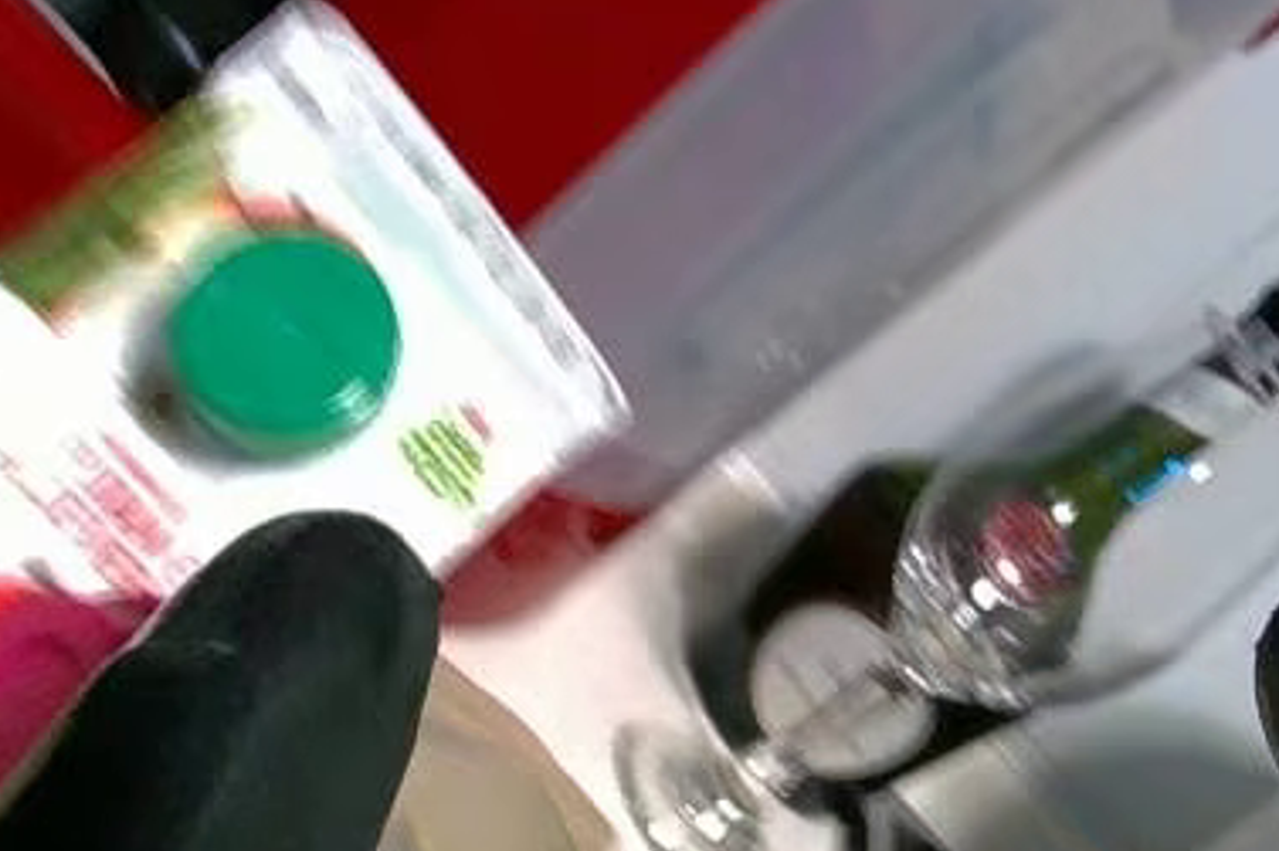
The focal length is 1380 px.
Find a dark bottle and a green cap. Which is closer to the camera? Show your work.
Dark bottle: pixel (809, 656), depth ≈ 42.2 cm
Green cap: pixel (286, 344), depth ≈ 16.7 cm
Depths: 16.7 < 42.2
Closer to the camera: green cap
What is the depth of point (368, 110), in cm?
18.3
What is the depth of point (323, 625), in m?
0.083
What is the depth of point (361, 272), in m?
0.172
